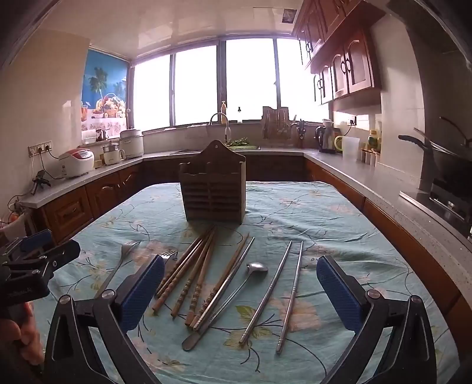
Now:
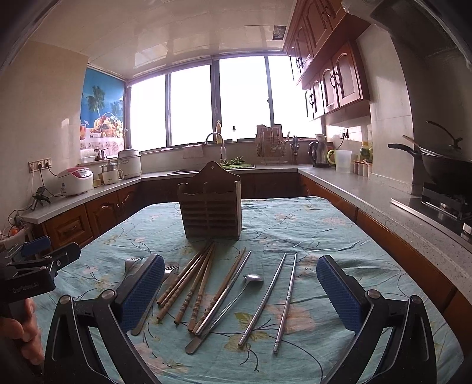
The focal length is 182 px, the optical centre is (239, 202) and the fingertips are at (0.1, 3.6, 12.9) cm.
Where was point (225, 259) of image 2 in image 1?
[227, 245]
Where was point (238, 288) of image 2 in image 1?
[240, 278]
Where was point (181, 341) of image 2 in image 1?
[178, 335]
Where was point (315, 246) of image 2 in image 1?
[322, 235]
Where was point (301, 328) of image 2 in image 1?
[306, 326]
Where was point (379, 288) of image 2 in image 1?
[386, 286]
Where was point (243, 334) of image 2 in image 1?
[244, 330]
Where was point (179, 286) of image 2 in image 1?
[177, 274]
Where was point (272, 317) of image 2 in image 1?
[275, 312]
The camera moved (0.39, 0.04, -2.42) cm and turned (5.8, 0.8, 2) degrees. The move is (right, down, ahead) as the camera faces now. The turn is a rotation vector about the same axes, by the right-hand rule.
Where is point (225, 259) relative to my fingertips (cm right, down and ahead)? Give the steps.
Same point in image 1: (227, 245)
Lens distortion: small
Without the rotation = (227, 245) rotated by (-5.8, -0.8, -2) degrees = (226, 266)
Disparity in y = 266 - 259 = 7 px, too small to triangulate
Estimated depth: about 32.6 cm
Right of the camera: about -2.6 cm
Down from the camera: about 10.7 cm
From the fingertips = (right, down, depth) - fingertips = (-2.6, 10.7, 32.6) - (0.1, 3.6, 12.9) = (-2.7, 7.1, 19.7) cm
Between the fingers? no
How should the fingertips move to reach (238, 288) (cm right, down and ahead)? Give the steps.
Same point in image 1: (240, 278)
Lens distortion: too large to triangulate
Estimated depth: about 24.8 cm
Right of the camera: about -0.1 cm
Down from the camera: about 12.8 cm
From the fingertips = (right, down, depth) - fingertips = (-0.1, 12.8, 24.8) - (0.1, 3.6, 12.9) = (-0.2, 9.2, 11.9) cm
Between the fingers? no
